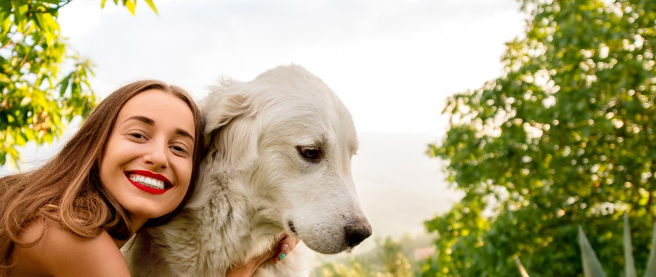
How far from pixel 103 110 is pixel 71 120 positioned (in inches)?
183

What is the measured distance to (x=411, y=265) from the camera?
28.7 metres

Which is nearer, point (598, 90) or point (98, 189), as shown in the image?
point (98, 189)

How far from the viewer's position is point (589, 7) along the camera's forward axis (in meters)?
11.3

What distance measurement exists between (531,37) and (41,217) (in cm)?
1100

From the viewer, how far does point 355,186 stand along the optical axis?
7.55 feet

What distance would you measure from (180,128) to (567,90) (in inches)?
358

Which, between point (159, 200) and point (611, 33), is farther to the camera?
point (611, 33)

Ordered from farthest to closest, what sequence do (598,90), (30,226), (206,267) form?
1. (598,90)
2. (206,267)
3. (30,226)

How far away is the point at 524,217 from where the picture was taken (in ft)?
35.0

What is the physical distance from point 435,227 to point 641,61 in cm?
375

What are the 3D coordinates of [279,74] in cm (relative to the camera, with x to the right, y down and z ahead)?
(-16, -20, 235)

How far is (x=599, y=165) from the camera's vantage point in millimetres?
10925

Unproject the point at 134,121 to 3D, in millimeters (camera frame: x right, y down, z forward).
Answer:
(-562, -49, 2116)

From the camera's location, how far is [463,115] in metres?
11.5

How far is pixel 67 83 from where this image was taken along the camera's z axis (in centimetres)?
603

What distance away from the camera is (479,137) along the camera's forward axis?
11246mm

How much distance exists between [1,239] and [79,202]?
9.1 inches

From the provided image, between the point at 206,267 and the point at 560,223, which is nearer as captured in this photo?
the point at 206,267

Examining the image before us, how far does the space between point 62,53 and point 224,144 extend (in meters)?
4.60

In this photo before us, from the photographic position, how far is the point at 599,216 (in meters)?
10.7

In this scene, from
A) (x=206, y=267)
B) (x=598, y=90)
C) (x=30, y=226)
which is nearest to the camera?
(x=30, y=226)

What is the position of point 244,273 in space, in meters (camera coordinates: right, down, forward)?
(-0.26, 0.41, 2.25)
